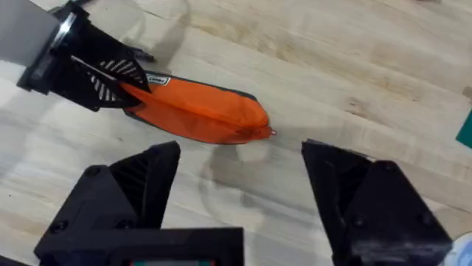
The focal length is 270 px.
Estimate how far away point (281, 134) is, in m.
0.443
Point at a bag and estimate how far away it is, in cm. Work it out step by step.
Location: (195, 106)
Edge pixels: (136, 97), (270, 128)
Size in the image = √((270 - 136)² + (128 - 97)²) = 138 px
True size ≈ 18.7 cm
Distance = focal length × true size / size in the image = 270 × 18.7 / 138 = 36.6 cm
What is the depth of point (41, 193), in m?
0.435
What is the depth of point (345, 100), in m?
0.446
